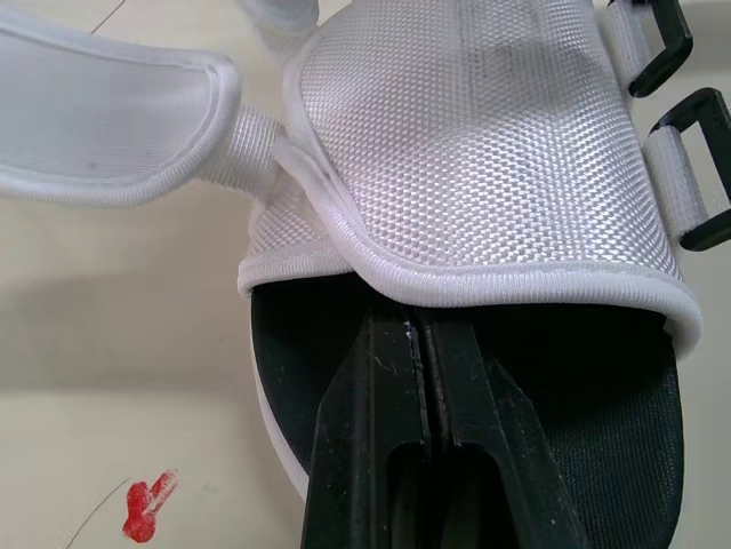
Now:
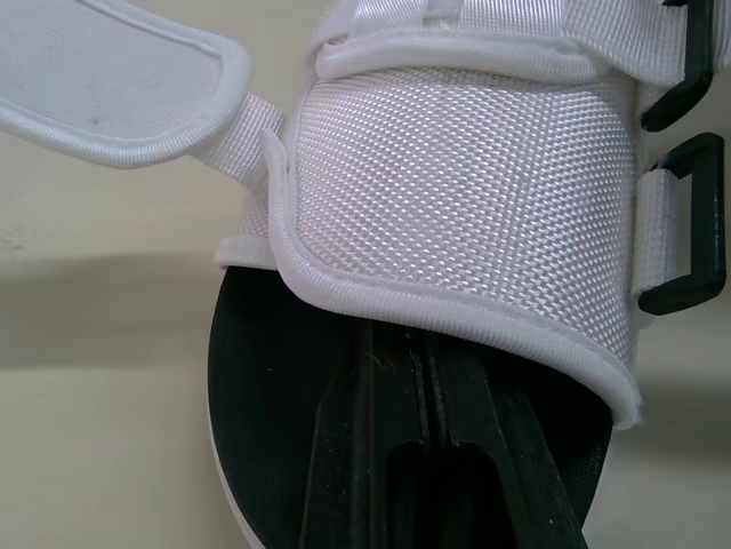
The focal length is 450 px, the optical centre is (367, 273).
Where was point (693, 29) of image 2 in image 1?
moved
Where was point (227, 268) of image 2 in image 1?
on the gripper
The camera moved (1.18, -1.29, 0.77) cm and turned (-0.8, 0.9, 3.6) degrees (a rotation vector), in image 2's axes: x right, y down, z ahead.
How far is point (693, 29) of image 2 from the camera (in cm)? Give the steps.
Same point in image 1: it moved, so can't triangulate
Depth ≈ 8.8 cm
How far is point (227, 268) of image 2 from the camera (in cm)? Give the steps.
Same point in image 1: it moves with the camera, so can't triangulate
Depth ≈ 11.6 cm
